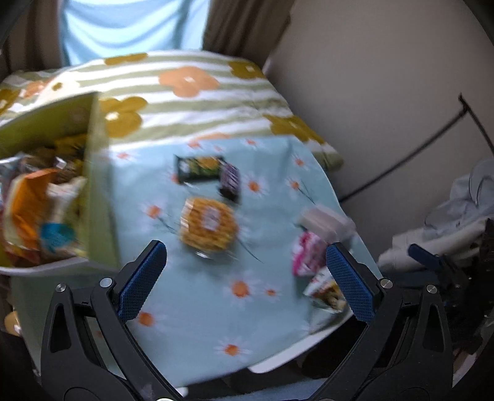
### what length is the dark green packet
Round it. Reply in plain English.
Roughly 8 centimeters at its longest.

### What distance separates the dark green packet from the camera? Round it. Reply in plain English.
35 centimeters or so.

